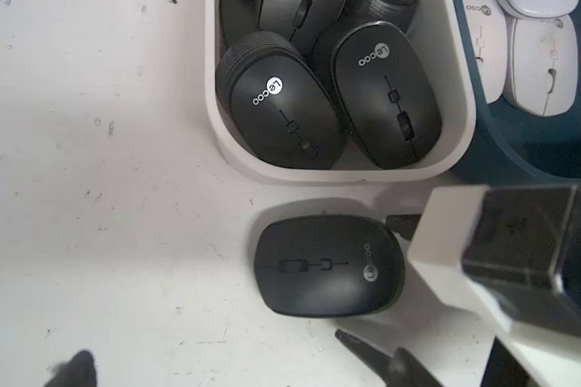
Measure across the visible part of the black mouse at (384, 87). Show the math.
True span ≈ 5.6 cm
Opposite edges: (342, 111), (422, 66)
Span in the image = √((422 − 342)² + (111 − 66)²) = 92 px
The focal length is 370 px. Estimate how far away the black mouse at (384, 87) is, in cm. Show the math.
Depth = focal length × true span / span in the image = 370 × 5.6 / 92 = 22.5 cm
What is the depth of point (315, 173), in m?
0.20
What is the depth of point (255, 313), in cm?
23.6
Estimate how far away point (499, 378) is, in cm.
14.9
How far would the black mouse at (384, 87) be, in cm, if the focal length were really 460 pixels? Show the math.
Depth = focal length × true span / span in the image = 460 × 5.6 / 92 = 28.0 cm
